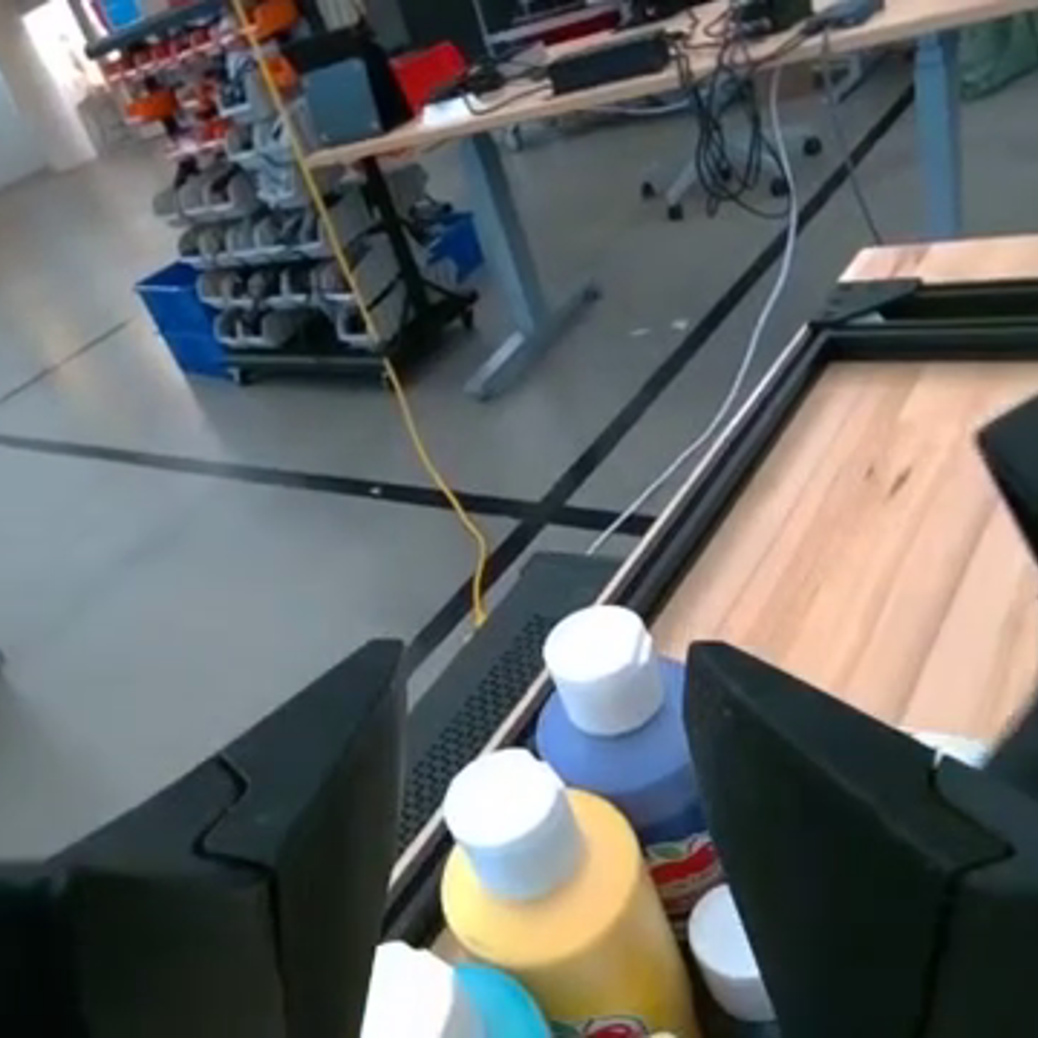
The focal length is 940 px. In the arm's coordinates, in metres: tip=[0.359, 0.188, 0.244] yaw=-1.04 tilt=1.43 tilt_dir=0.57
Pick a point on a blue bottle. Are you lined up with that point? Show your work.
Blue bottle: pixel (627, 756)
Spot straight below the gripper: below the image
Gap right in the image ≈ -0.001 m
Gap up in the image ≈ 0.095 m
Image right, in the arm's axes = (cos(yaw), sin(yaw)) = (cos(-1.04), sin(-1.04)) = (0.506, -0.862)
Image up, in the arm's axes = (-sin(yaw), cos(yaw)) = (0.862, 0.506)
Move = gap right × image right + gap up × image up = -0.001 × (0.506, -0.862) + 0.095 × (0.862, 0.506) = (0.081, 0.049) m
Target = tip + move = (0.359, 0.188) + (0.081, 0.049) = (0.440, 0.237) m
Distance to move = √(0.081² + 0.049²) = 0.095 m
Lined up (within 0.02 m)? 0.095 ≥ 0.02, so no
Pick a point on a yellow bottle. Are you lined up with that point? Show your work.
Yellow bottle: pixel (549, 901)
Spot straight below the gripper: below the image
Gap right in the image ≈ -0.025 m
Gap up in the image ≈ 0.058 m
Image right, in the arm's axes = (cos(yaw), sin(yaw)) = (cos(-1.04), sin(-1.04)) = (0.506, -0.862)
Image up, in the arm's axes = (-sin(yaw), cos(yaw)) = (0.862, 0.506)
Move = gap right × image right + gap up × image up = -0.025 × (0.506, -0.862) + 0.058 × (0.862, 0.506) = (0.037, 0.051) m
Target = tip + move = (0.359, 0.188) + (0.037, 0.051) = (0.396, 0.239) m
Distance to move = √(0.037² + 0.051²) = 0.063 m
Lined up (within 0.02 m)? 0.063 ≥ 0.02, so no
